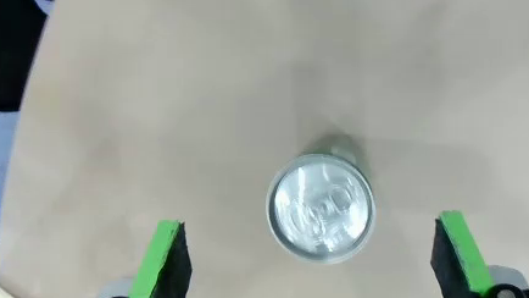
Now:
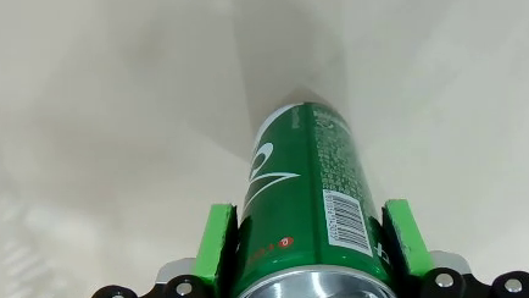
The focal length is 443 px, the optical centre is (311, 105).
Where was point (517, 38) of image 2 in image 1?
[502, 106]
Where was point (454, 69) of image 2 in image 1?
[456, 127]
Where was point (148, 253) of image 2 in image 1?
[223, 256]
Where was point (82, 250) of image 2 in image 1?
hidden
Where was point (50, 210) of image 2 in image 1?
[153, 214]
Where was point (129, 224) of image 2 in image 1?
[214, 230]
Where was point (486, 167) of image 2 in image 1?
[485, 205]
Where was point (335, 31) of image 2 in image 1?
[375, 97]
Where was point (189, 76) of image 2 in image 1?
[276, 121]
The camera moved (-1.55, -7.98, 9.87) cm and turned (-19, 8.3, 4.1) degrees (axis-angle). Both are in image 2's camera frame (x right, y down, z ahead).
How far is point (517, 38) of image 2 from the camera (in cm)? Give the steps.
Same point in image 1: (502, 106)
Lens distortion: too large to triangulate
Estimated depth ≈ 22.3 cm
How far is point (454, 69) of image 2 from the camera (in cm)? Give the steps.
Same point in image 1: (456, 127)
Lens distortion: too large to triangulate
Estimated depth ≈ 22.7 cm
